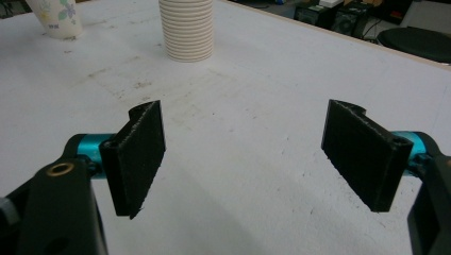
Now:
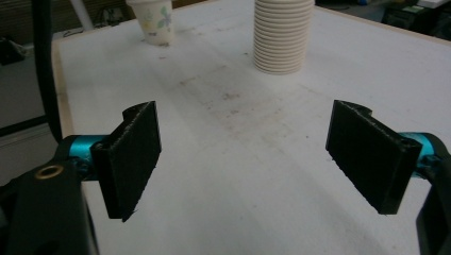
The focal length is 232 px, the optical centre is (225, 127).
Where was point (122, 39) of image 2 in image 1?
[17, 33]
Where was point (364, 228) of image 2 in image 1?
[256, 180]
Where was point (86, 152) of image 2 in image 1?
on the gripper
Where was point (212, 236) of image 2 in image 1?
hidden
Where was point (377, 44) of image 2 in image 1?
[276, 32]
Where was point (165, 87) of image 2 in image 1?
[71, 81]
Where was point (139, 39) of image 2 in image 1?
[40, 33]
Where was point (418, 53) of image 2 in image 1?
[306, 40]
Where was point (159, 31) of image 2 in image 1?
[61, 23]
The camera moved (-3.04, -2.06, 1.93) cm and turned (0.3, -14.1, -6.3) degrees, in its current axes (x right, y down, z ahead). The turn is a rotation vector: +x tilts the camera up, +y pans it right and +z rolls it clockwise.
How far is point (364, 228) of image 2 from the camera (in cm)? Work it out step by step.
In image 1: (256, 180)
Lens distortion: small
Without the rotation = (256, 180) rotated by (-0.3, 14.1, 6.3) degrees = (311, 191)
Parallax in x = 311 - 364 = -53 px
Pixels from centre = 311 - 225 = 86 px
Depth = (focal length * move right - pixels from centre * move ahead) / parallax = (232 * (-3.04) - 86 * 1.93) / (-53) = (-705.28 - 165.98) / (-53) = -871.26 / (-53) = 16.4 cm
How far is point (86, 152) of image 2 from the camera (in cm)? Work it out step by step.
In image 1: it moves with the camera, so can't triangulate
Estimated depth ~ 7.9 cm
